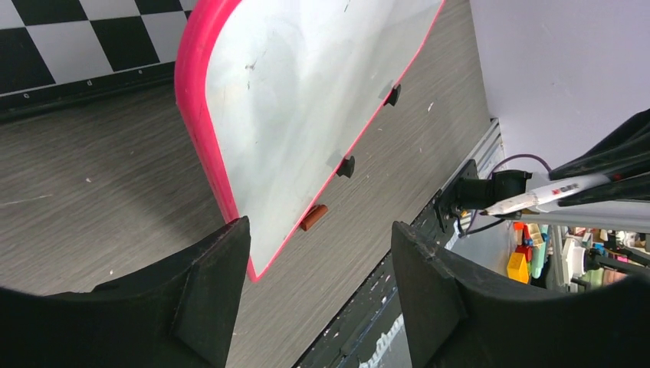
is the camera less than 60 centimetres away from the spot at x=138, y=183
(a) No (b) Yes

(b)

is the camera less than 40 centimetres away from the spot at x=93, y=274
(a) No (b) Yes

(b)

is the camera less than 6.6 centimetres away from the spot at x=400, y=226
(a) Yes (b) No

(b)

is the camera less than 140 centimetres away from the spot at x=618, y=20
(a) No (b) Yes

(b)

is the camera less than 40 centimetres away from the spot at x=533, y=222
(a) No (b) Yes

(a)

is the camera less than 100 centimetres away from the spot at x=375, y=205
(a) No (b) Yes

(b)

